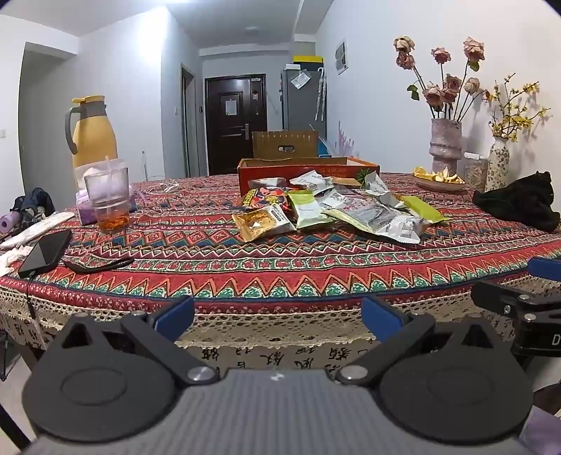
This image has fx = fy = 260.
**Question:** If you measured from the camera, would pixel [100, 129] or pixel [115, 100] be closer? Answer in a sentence.
**Answer:** Between pixel [100, 129] and pixel [115, 100], the lens is nearest to pixel [100, 129].

**Question:** In this picture, how far from the camera is pixel [81, 296]? Answer in a sentence.
**Answer:** The z-distance from the camera to pixel [81, 296] is 0.7 feet.

**Question:** So how far is pixel [211, 34] from pixel [316, 110]? Answer in a sentence.
**Answer:** Taking depth into account, pixel [211, 34] and pixel [316, 110] are 7.6 feet apart.

**Question:** Which has more distance from the camera: pixel [316, 110] or pixel [387, 287]? Answer in a sentence.
**Answer:** For pixel [387, 287] versus pixel [316, 110], the deeper object is pixel [316, 110].

**Question:** At what distance from the camera does pixel [389, 142] appear? Answer in a sentence.
**Answer:** The range from the camera to pixel [389, 142] is 5.0 feet.

**Question:** distance camera pixel [211, 34]
Answer in a sentence.
**Answer:** The depth of pixel [211, 34] is 10.7 feet.

